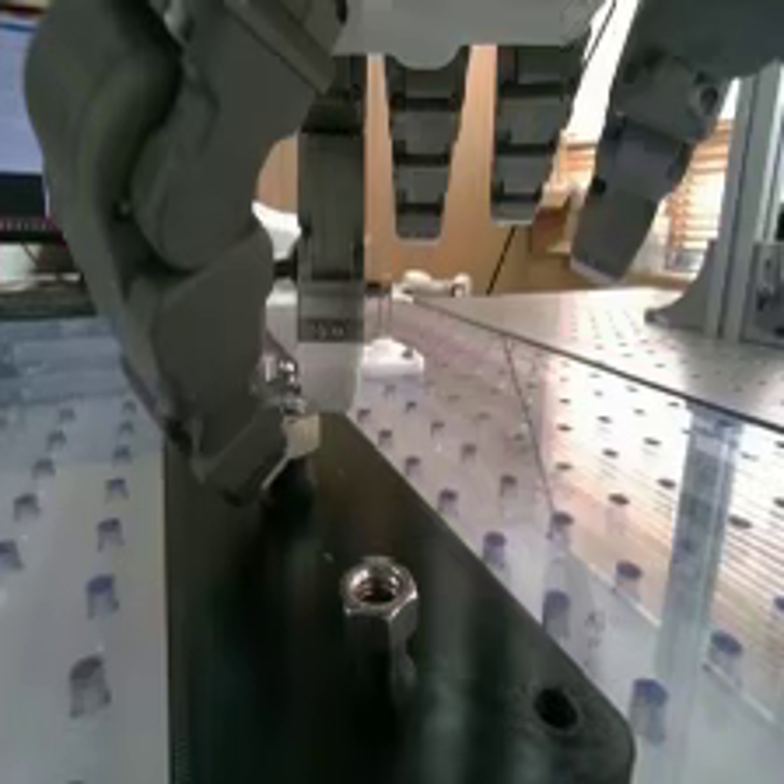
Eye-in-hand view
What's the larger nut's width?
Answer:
12 millimetres.
